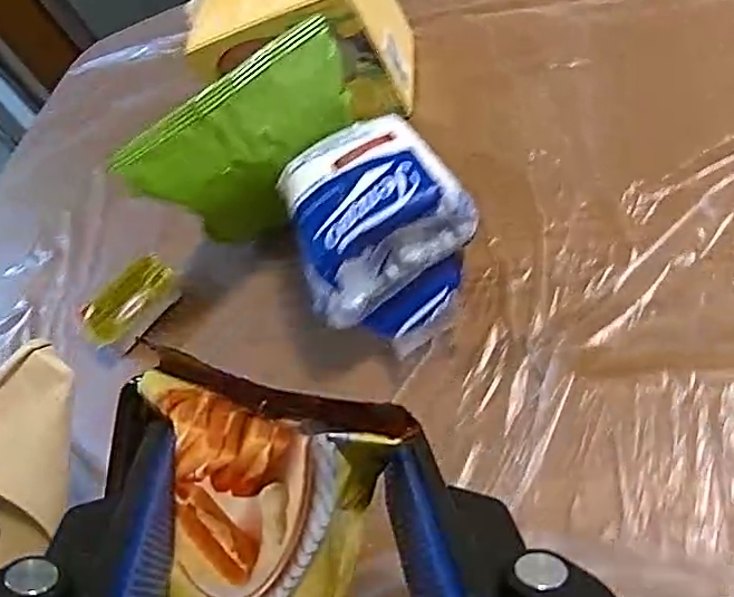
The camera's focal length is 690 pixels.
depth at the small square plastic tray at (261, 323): not visible
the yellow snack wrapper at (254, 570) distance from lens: 3.9 inches
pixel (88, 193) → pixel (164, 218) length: 3.6 inches
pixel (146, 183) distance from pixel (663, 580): 8.6 inches
